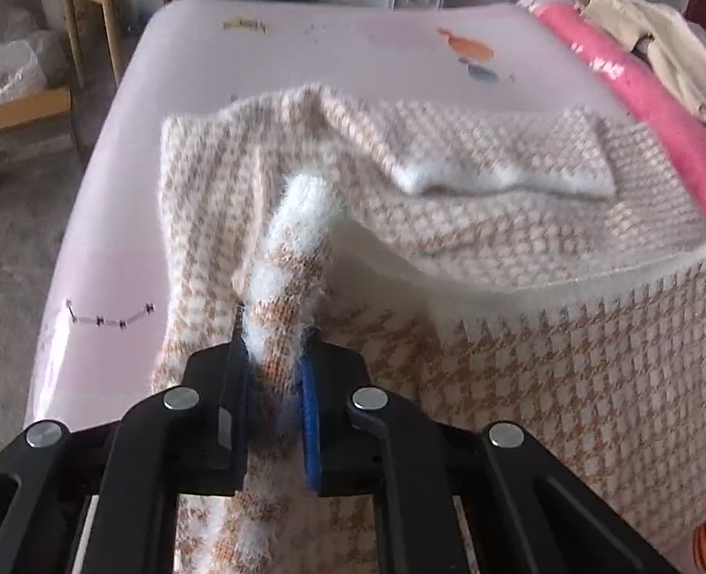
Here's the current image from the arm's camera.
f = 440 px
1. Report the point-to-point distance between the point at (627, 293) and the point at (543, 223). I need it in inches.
3.5
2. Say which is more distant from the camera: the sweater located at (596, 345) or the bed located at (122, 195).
bed
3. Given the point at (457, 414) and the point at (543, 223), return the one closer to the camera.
point at (457, 414)
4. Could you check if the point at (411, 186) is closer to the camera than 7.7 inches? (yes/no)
No.
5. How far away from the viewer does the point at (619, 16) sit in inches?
21.9
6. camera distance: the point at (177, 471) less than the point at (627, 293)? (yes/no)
Yes.
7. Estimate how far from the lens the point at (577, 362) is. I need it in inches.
7.1
